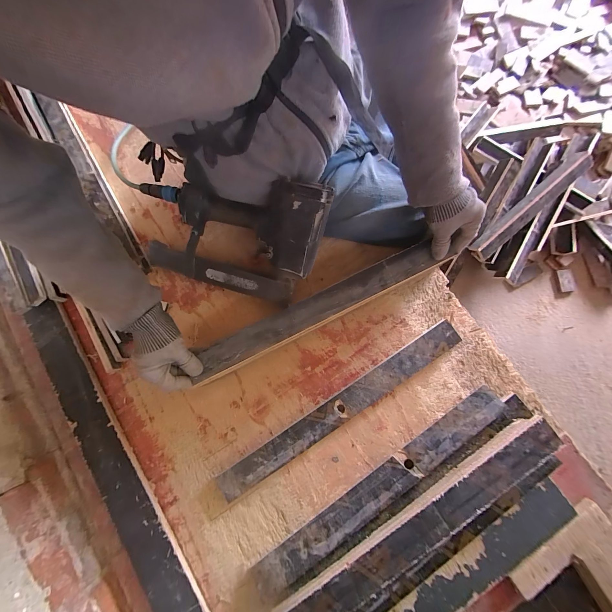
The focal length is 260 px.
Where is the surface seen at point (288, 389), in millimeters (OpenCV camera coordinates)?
(-33, 158, 488)

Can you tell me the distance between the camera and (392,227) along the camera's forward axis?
1.642 feet

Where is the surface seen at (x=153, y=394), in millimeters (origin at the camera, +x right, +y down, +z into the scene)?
(-295, 170, 498)

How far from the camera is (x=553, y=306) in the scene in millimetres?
1113

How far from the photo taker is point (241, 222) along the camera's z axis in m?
0.45

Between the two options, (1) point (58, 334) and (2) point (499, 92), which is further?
(2) point (499, 92)

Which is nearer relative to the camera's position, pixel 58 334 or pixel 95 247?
pixel 95 247

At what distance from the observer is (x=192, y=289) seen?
20.98 inches

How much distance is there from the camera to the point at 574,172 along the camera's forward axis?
3.066 ft

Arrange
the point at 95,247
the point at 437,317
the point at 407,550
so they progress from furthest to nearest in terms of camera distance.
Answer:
the point at 437,317
the point at 407,550
the point at 95,247

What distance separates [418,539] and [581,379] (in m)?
1.18

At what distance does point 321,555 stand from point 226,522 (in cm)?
16.9

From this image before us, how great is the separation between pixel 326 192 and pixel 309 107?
0.11 metres

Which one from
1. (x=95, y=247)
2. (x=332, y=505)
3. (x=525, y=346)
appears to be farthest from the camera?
(x=525, y=346)

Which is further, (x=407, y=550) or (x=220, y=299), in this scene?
(x=220, y=299)

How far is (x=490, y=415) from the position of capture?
443mm

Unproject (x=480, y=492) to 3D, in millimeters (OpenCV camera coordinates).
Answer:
(259, 277, 382)

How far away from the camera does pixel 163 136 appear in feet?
1.12

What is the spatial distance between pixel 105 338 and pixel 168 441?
0.23 meters

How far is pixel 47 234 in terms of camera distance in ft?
0.96

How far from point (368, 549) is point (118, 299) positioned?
49.8 centimetres

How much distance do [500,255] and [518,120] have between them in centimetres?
66.8

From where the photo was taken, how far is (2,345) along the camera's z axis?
0.54m
